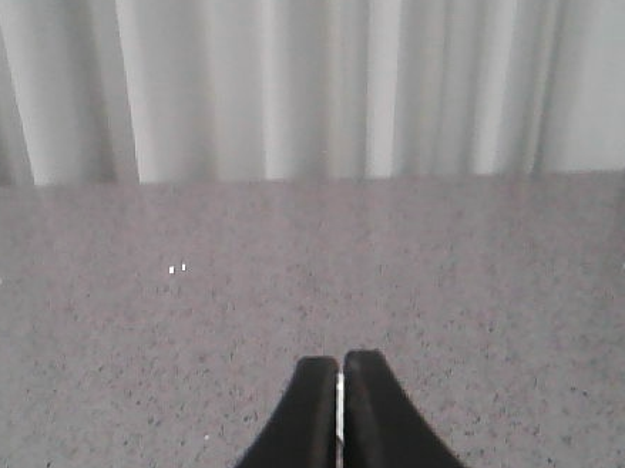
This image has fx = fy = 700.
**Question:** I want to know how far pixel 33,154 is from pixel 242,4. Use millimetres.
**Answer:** roughly 281 millimetres

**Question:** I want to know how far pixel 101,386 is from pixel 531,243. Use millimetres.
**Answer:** roughly 407 millimetres

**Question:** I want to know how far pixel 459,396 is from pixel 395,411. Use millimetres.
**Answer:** roughly 426 millimetres

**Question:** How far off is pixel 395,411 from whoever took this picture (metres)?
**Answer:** roughly 0.094 metres

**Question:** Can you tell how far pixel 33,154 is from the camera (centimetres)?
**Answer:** roughly 78.2 centimetres

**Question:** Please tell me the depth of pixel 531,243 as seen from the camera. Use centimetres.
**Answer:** roughly 67.2 centimetres

